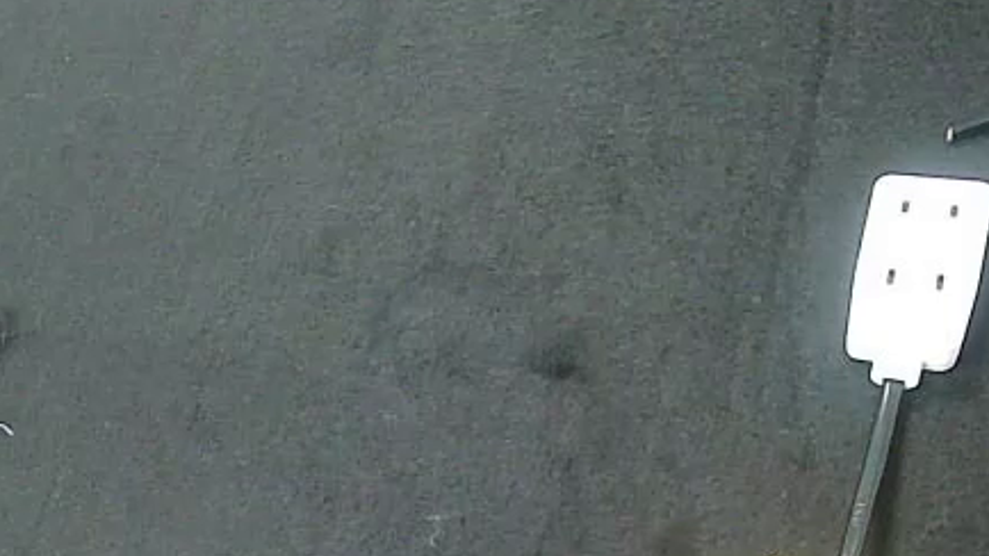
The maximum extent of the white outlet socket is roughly 5.6 centimetres.
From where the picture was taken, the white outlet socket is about 26.9 centimetres away.
